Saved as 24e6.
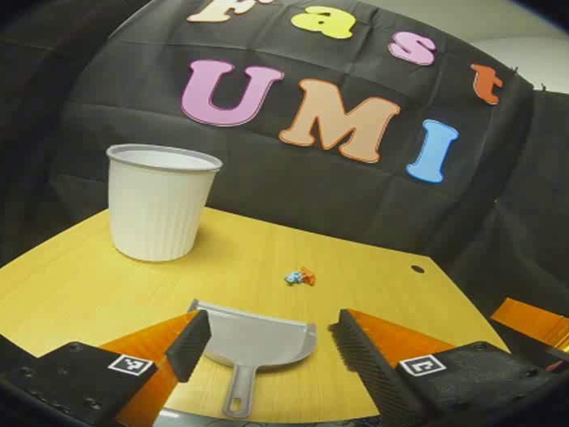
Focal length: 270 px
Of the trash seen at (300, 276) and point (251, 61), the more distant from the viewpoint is point (251, 61).
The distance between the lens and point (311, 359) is 11.7 inches.
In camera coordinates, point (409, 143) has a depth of 26.4 inches.
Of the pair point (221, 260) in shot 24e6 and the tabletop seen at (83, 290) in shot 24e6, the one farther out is point (221, 260) in shot 24e6.
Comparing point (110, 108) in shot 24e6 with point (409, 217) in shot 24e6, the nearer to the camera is point (110, 108) in shot 24e6.
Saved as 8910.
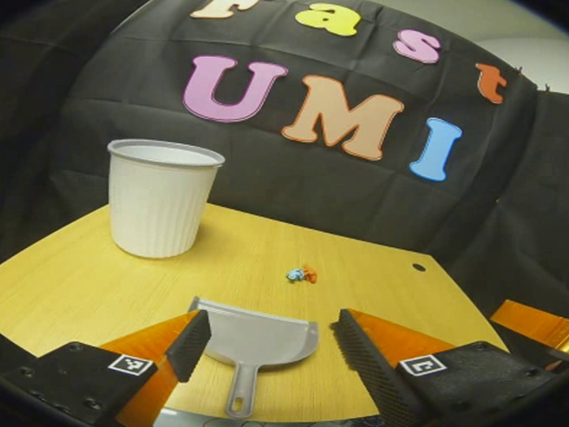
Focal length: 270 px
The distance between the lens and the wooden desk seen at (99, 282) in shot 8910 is 12.0 inches.
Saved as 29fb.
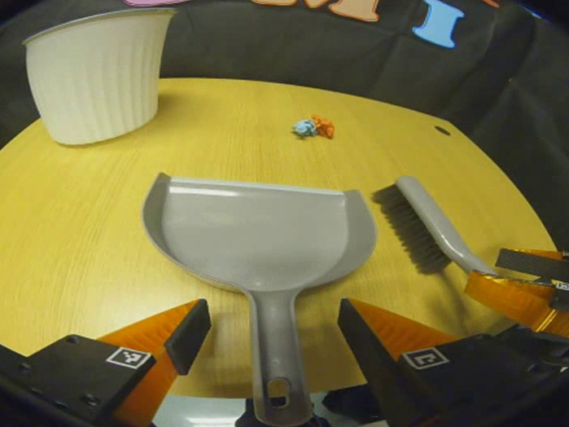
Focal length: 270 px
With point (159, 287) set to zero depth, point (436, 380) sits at -4.4 inches.
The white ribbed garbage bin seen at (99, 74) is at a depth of 6.8 inches.
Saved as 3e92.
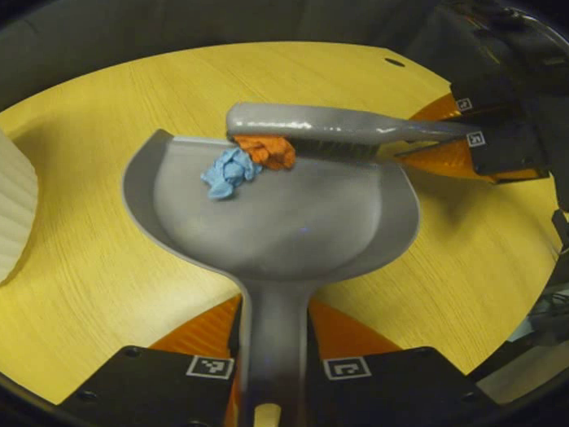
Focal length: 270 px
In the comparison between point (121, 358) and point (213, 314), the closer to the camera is point (121, 358).
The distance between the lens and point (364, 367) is 2.7 inches.
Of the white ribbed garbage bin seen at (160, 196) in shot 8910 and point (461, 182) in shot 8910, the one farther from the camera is point (461, 182) in shot 8910.
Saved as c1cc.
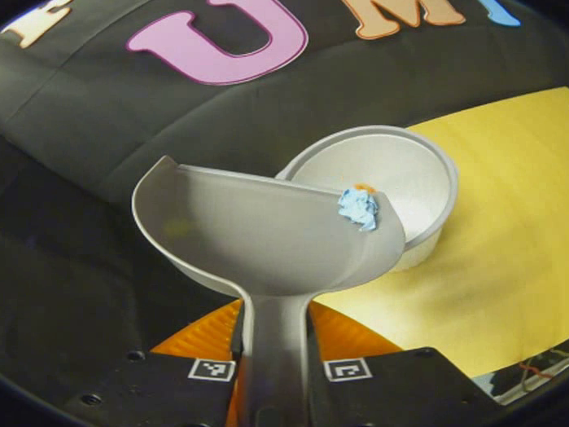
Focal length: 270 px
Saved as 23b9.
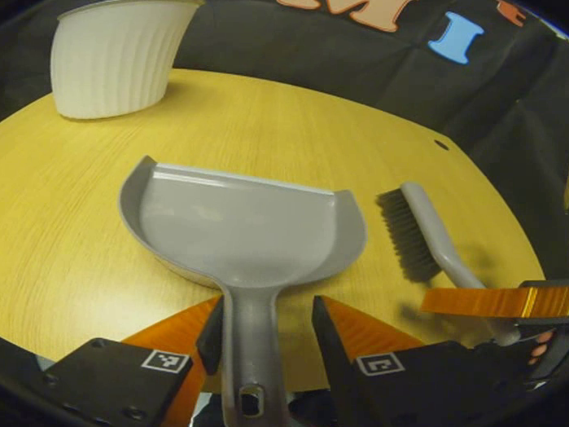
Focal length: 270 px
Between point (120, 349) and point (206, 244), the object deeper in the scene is point (206, 244).
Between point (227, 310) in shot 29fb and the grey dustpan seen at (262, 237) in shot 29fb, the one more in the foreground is point (227, 310) in shot 29fb.
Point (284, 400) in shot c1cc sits 2.8 inches from the camera.
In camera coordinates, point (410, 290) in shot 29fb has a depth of 8.0 inches.
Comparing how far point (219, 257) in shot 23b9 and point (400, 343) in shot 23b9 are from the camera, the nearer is point (400, 343) in shot 23b9.
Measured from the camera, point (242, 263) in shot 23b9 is 6.9 inches away.
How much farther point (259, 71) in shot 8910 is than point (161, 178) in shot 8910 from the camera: 9.7 inches.
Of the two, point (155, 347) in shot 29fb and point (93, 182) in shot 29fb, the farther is point (93, 182) in shot 29fb.
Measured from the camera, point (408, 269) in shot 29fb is 8.6 inches away.
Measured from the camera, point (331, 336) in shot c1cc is 4.0 inches away.
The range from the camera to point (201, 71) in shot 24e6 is 22.3 inches.
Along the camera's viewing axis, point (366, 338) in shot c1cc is 3.8 inches out.
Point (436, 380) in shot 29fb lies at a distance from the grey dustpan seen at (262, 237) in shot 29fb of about 6.8 inches.
